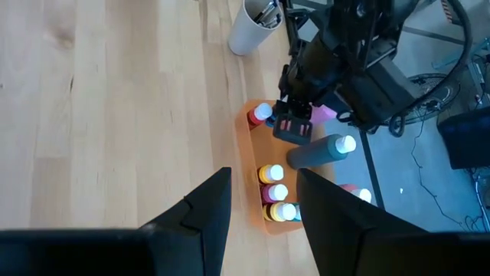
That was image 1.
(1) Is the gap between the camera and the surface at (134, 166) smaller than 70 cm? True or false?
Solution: true
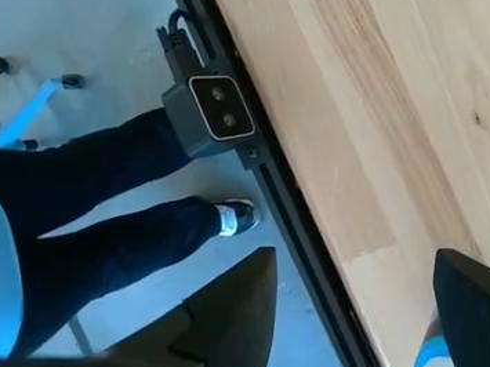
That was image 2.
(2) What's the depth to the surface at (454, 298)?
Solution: ~8.7 cm
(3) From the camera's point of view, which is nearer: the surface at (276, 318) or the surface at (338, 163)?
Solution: the surface at (338, 163)
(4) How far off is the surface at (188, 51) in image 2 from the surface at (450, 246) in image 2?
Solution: ~21.0 cm
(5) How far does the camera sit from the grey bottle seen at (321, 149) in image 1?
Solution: ~46.1 cm
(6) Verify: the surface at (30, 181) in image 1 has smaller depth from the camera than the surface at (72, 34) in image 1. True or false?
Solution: true
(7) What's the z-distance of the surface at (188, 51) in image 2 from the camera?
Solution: ~30.5 cm
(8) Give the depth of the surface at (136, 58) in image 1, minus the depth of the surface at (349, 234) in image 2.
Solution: 17.8 cm
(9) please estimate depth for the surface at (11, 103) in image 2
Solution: ~188.9 cm
